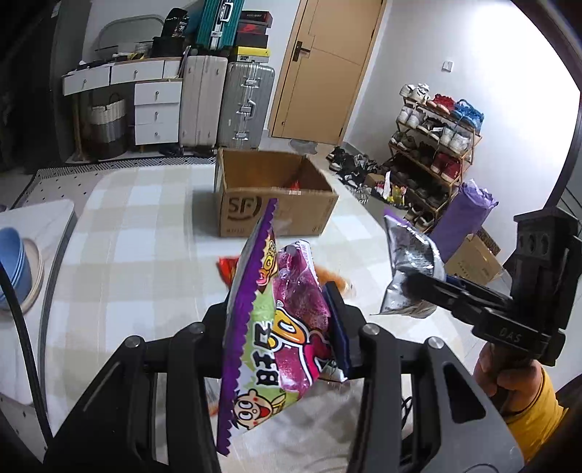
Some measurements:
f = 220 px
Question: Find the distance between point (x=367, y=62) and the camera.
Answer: 2.16 m or so.

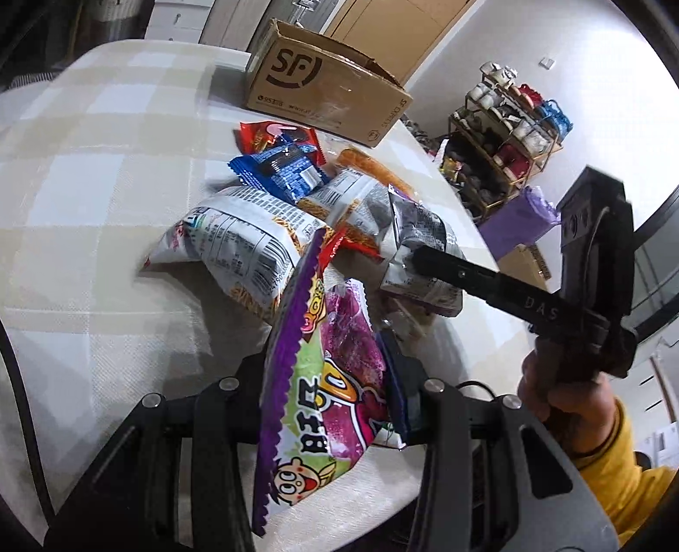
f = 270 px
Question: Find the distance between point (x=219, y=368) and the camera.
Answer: 0.14 m or so.

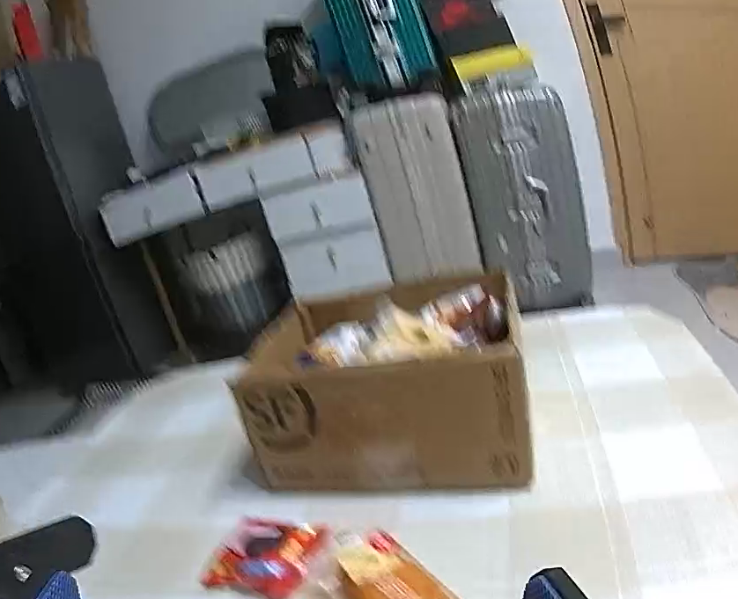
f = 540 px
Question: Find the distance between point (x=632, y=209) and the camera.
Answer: 2.42 m or so.

